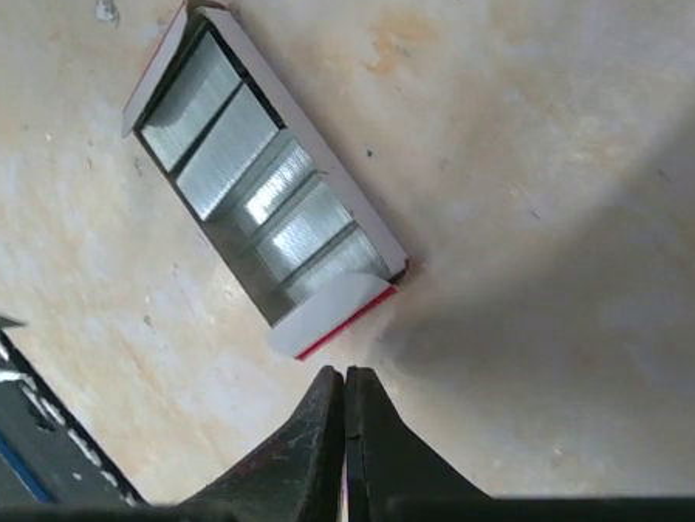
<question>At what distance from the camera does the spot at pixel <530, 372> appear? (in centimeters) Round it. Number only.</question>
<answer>13</answer>
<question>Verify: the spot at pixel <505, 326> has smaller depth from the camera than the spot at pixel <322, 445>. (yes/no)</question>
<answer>no</answer>
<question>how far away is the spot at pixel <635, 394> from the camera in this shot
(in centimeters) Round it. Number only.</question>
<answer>12</answer>
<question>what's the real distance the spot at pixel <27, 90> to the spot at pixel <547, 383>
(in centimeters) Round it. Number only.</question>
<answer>17</answer>
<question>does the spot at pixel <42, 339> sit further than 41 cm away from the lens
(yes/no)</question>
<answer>no</answer>
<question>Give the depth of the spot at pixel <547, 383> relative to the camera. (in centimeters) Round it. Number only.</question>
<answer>13</answer>
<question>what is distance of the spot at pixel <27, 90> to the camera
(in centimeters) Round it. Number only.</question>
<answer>20</answer>
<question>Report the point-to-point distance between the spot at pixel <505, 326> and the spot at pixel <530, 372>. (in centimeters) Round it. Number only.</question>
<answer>1</answer>
